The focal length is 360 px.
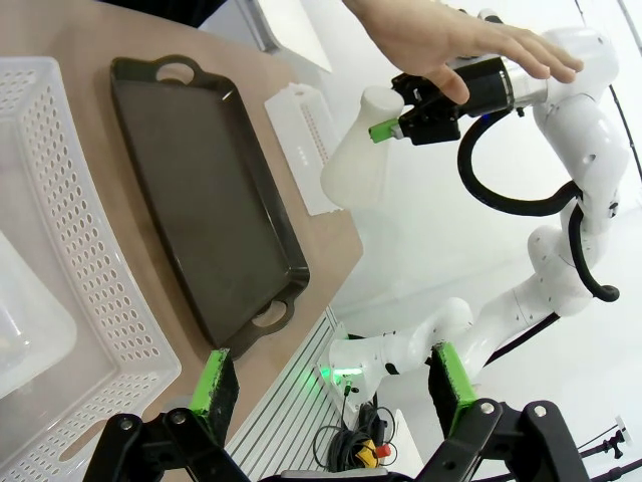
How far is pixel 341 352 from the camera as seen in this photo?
3.229 ft

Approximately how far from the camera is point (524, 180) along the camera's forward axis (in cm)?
149.0

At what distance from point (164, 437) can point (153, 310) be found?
0.954ft

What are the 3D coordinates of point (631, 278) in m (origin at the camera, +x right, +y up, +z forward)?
(1.569, -0.166, 1.349)

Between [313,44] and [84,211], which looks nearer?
[84,211]

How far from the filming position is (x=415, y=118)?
0.393 metres

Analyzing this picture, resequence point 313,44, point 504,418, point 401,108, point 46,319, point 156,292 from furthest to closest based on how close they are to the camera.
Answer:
point 313,44 → point 401,108 → point 156,292 → point 46,319 → point 504,418

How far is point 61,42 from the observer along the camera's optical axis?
0.295 metres

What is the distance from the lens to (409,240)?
1.734 metres

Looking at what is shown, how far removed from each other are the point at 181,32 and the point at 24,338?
1.825ft

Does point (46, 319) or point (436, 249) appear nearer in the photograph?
point (46, 319)

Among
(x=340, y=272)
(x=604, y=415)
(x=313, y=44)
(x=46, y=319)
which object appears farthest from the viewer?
(x=604, y=415)

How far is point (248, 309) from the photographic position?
49.4 cm

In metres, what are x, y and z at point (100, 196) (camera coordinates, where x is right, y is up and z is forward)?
(-0.224, 0.050, 0.322)

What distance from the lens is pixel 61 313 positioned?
0.217 metres

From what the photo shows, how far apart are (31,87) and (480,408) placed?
0.362m

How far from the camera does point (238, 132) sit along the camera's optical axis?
0.588 m

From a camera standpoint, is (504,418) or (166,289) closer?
(504,418)

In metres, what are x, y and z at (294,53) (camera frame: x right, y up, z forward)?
(-0.084, 0.616, 1.056)

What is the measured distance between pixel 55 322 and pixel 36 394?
76 millimetres

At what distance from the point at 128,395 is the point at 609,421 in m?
2.373

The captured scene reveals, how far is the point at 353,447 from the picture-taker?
2.988 feet

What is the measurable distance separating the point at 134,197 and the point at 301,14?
4.185 ft
